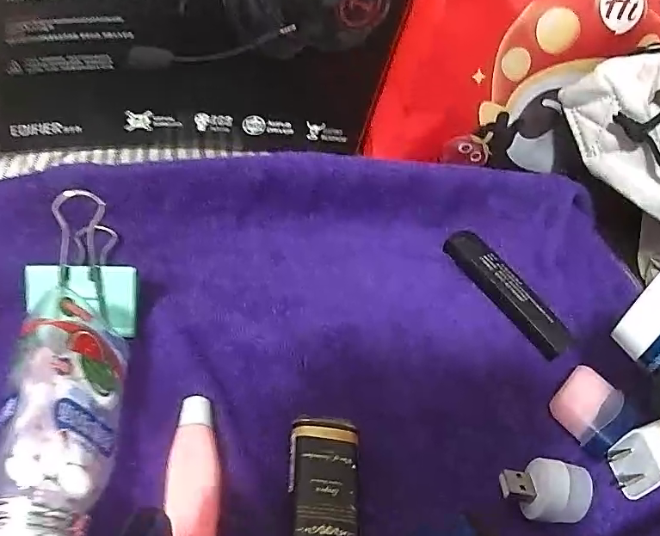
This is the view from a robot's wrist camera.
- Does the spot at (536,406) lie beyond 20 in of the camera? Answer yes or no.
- No.
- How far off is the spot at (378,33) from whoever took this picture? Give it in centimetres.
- Looks like 26.4 cm.
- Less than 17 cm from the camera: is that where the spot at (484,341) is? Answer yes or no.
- No.
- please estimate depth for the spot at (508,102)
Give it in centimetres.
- 28.4 cm, roughly.
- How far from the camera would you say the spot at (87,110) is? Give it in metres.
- Roughly 0.253 m.
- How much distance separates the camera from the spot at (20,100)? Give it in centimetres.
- The depth is 23.5 cm.
